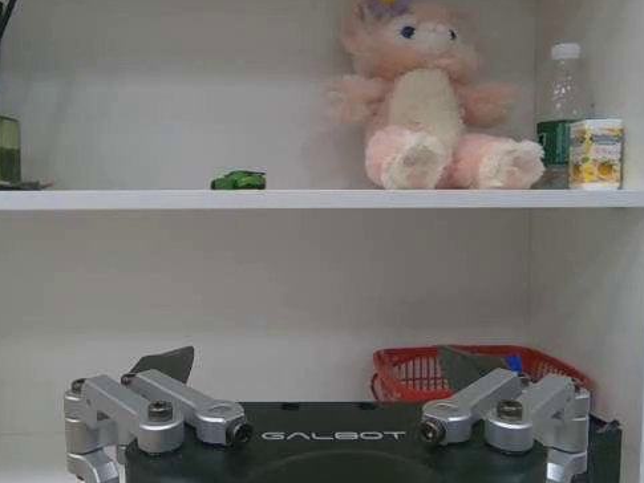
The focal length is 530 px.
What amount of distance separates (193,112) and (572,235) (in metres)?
0.543

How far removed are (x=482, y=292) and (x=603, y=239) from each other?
8.01 inches

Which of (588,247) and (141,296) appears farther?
(141,296)

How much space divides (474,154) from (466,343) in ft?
1.069

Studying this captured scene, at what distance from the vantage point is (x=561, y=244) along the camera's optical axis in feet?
2.413

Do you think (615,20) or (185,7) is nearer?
(615,20)

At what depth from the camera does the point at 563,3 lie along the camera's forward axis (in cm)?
72.0

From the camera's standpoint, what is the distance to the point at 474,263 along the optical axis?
2.638 ft

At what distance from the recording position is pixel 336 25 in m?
0.746

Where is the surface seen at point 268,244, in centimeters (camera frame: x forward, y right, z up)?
(75.9, -7.8, -0.5)

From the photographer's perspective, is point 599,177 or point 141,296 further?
point 141,296

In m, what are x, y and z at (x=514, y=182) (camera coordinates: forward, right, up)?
(0.591, 0.212, 0.065)

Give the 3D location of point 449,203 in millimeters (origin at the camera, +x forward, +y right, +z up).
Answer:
(537, 128, 38)

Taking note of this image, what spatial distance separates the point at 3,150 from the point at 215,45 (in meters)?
0.313

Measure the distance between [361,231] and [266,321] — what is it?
0.634 feet

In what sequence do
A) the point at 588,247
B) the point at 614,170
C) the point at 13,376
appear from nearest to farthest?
1. the point at 614,170
2. the point at 588,247
3. the point at 13,376

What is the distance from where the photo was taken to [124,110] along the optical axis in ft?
2.349

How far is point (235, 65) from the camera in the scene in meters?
0.731

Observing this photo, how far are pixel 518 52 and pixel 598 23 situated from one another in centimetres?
14.0

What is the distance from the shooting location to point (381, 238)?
2.563ft

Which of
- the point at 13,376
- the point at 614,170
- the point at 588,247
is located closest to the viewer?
the point at 614,170

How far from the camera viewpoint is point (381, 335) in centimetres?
79.2

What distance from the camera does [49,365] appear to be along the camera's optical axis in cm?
72.9
